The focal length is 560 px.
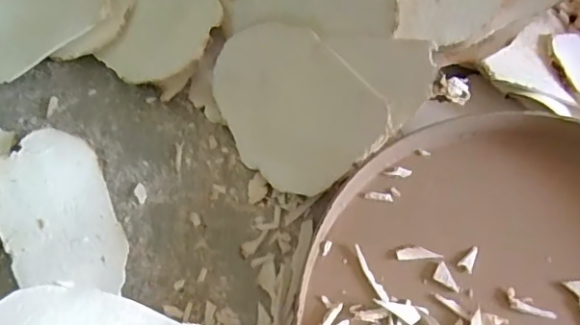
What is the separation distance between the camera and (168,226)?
16.54 inches

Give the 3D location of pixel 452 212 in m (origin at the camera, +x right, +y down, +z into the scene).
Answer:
(0.119, 0.037, 0.409)

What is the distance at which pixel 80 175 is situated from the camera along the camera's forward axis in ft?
1.423

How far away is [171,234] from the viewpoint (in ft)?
1.368

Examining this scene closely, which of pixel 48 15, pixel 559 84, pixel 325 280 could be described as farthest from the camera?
pixel 48 15

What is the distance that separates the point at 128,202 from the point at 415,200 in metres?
0.218

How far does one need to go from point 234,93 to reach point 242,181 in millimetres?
71

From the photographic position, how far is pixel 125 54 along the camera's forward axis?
478 millimetres

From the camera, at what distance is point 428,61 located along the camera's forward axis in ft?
1.192

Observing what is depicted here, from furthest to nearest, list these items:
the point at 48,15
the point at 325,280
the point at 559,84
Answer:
1. the point at 48,15
2. the point at 559,84
3. the point at 325,280

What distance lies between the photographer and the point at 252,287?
394 millimetres

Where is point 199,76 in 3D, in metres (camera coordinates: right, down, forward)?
(-0.077, -0.074, 0.477)

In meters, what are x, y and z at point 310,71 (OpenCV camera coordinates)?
(0.015, -0.066, 0.403)

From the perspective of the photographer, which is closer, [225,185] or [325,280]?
[325,280]

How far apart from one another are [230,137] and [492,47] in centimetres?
21.2

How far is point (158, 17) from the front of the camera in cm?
46.9

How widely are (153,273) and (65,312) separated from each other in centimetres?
8.3

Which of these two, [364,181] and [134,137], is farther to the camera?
[134,137]

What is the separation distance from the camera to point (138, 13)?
0.485 meters

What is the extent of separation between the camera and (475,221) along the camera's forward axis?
1.334ft

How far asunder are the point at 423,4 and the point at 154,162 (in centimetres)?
23.7

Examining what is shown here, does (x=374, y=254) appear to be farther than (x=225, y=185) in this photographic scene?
No

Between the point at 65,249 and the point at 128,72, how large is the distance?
15.5 cm
